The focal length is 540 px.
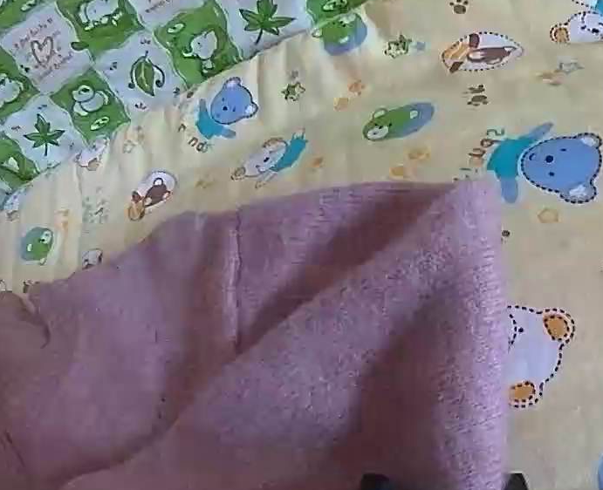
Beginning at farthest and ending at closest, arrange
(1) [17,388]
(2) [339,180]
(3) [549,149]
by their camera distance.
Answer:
(1) [17,388], (2) [339,180], (3) [549,149]

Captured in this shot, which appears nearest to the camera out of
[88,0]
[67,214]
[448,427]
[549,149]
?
[448,427]

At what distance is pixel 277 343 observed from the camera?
0.452 ft

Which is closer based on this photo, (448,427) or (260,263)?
(448,427)

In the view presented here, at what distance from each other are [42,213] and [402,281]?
0.833 feet

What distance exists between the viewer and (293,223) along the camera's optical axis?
0.159 meters

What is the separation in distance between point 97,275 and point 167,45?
12.9 cm

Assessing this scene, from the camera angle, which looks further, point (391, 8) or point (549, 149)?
point (391, 8)

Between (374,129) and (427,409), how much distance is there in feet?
0.372

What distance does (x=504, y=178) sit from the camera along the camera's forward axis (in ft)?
0.483

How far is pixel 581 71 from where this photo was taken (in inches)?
6.34

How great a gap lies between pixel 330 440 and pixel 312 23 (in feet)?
0.655

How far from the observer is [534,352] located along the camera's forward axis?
0.121 metres

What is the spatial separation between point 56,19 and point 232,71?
0.106 metres

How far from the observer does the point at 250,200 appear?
20.8 cm

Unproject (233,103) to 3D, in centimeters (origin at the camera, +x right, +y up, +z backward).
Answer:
(-3.5, 6.9, -25.7)

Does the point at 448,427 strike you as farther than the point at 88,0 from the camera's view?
No

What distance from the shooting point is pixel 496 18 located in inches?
7.65

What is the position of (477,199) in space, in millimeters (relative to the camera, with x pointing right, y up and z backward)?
(43, 12, -128)

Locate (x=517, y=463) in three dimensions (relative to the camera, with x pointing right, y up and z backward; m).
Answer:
(0.051, -0.052, -0.113)

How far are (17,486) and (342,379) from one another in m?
0.160

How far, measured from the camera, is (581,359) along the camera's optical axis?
0.114 metres

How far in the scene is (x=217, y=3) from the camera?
0.251 meters
